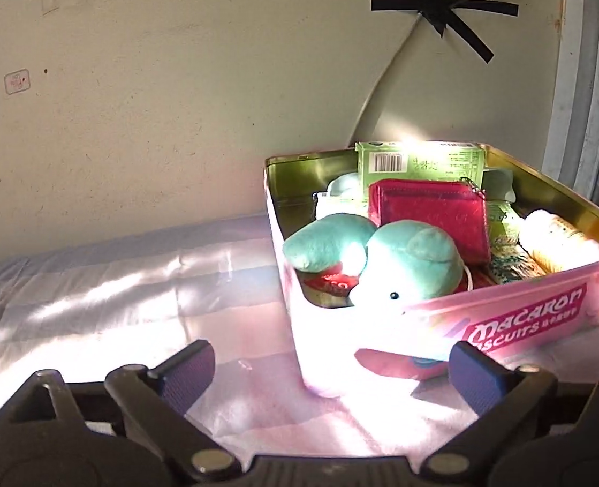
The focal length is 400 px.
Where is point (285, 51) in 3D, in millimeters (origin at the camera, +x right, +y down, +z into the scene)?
(-19, -213, 410)

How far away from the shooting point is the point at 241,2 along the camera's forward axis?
14.51 inches

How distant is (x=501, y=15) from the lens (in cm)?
43.7

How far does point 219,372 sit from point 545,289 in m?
0.227

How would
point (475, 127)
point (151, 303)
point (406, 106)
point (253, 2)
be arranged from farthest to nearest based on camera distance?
point (475, 127), point (406, 106), point (253, 2), point (151, 303)

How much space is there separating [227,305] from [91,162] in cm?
24.5

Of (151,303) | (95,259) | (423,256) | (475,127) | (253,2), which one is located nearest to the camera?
(423,256)

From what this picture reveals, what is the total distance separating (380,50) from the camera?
43.3 centimetres

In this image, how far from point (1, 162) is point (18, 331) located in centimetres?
21.1

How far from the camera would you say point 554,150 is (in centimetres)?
55.3

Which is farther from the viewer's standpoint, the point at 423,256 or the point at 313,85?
the point at 313,85

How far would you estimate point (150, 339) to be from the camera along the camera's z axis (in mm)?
296

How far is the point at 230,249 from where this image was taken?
415mm

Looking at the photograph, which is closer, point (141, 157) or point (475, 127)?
point (141, 157)

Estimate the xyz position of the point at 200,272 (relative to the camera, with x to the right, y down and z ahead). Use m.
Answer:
(-0.096, 0.028, 0.378)

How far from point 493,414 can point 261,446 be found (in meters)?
0.173

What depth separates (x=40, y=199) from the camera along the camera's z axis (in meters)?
0.410

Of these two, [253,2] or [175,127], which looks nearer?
[253,2]

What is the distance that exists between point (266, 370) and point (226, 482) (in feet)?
0.707

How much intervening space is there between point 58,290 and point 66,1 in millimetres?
306

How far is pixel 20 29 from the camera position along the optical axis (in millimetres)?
308

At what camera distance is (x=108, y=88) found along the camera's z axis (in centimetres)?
37.6

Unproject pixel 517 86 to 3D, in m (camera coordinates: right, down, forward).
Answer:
(0.322, -0.239, 0.500)
